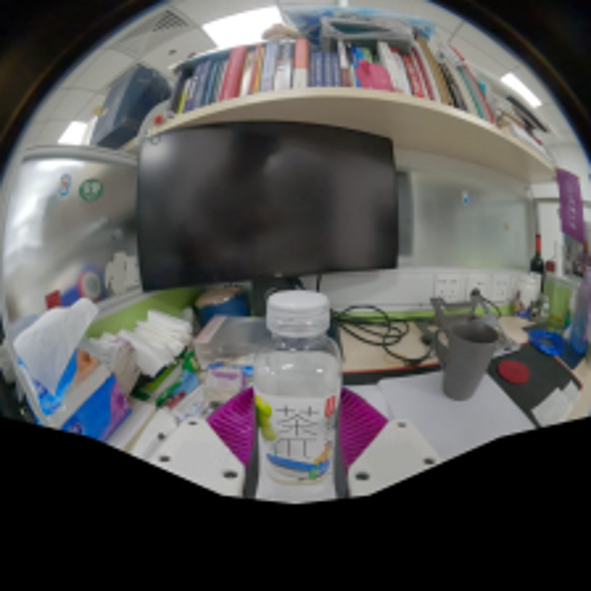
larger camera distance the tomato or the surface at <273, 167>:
Not in this picture
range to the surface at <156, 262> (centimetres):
37.9
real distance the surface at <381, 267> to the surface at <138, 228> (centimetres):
51.4
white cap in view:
1
